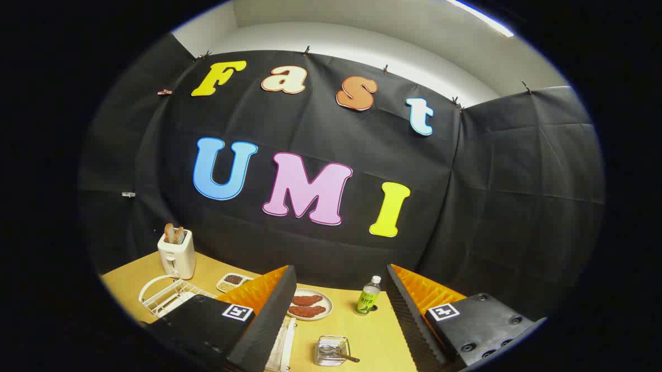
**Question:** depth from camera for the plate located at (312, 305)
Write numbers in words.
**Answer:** Twenty inches

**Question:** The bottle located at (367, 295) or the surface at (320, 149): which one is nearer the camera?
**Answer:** The bottle located at (367, 295)

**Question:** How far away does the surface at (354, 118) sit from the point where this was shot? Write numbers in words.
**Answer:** Thirty-two inches

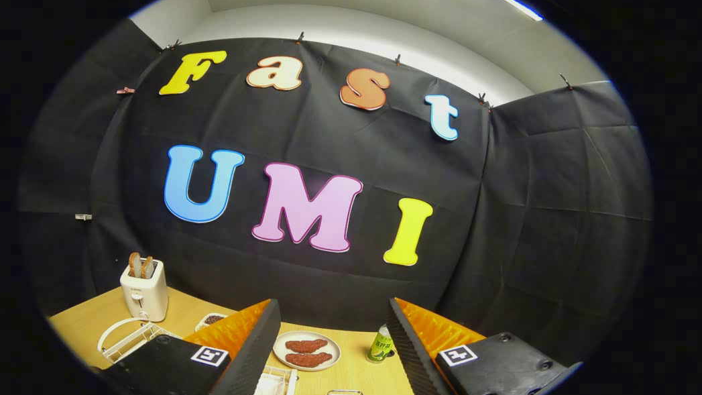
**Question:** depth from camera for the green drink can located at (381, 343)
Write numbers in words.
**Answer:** Eighteen inches

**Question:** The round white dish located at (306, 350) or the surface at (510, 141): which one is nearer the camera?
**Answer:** The round white dish located at (306, 350)

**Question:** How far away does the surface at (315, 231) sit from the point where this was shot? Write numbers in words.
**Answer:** Twenty-nine inches

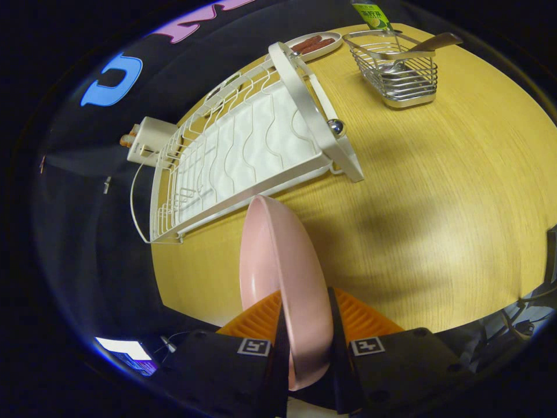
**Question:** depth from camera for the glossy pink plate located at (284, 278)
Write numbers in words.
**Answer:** Three inches

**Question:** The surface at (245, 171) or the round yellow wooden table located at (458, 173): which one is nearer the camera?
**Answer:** The round yellow wooden table located at (458, 173)

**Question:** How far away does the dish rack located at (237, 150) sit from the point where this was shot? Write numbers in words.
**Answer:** Twelve inches

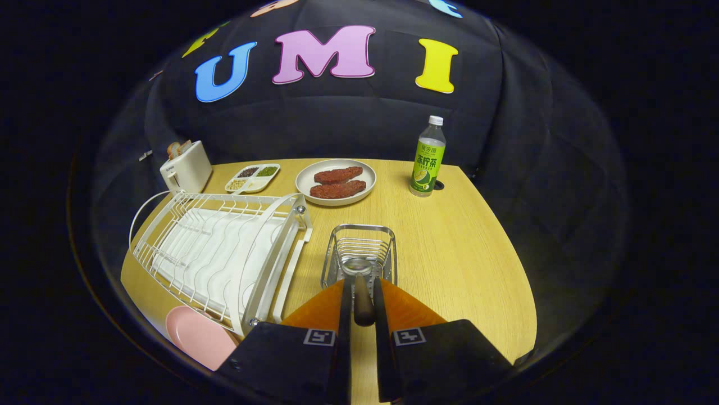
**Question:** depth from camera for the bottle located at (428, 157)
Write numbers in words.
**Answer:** Fourteen inches

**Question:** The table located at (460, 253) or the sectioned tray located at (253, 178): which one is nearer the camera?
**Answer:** The table

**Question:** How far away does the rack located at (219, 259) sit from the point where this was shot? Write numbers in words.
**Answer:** Ten inches

